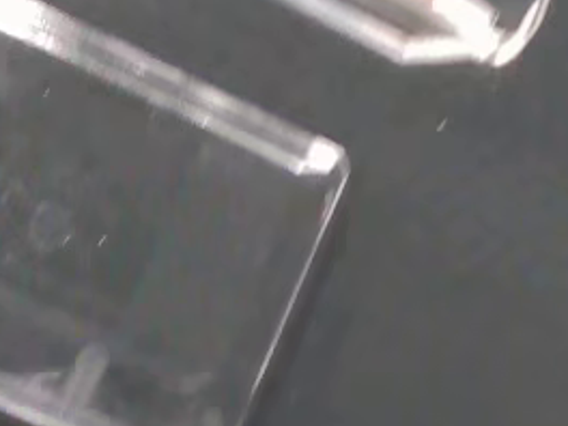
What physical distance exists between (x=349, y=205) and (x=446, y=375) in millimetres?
53

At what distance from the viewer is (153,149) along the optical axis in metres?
0.349

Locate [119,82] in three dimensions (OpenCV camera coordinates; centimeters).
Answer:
(-4.3, -3.4, 35.5)

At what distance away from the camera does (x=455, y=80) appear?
1.253 feet

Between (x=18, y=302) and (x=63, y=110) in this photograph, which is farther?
(x=63, y=110)

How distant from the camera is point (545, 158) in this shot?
1.244 feet

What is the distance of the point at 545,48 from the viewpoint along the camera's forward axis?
395mm

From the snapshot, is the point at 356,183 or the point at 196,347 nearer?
the point at 196,347

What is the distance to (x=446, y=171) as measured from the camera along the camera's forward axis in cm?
36.9

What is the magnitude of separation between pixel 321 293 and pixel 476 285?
1.76 inches

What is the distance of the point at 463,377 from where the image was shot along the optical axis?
0.345m

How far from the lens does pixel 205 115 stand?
35.7cm

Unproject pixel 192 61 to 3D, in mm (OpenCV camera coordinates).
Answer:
(-25, -41, 363)

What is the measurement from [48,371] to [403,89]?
130 millimetres

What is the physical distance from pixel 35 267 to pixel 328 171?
83 mm

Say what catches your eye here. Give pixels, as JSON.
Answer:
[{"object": "transparent funnel stand", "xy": [106, 291]}]

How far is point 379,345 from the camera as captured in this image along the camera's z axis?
342 millimetres
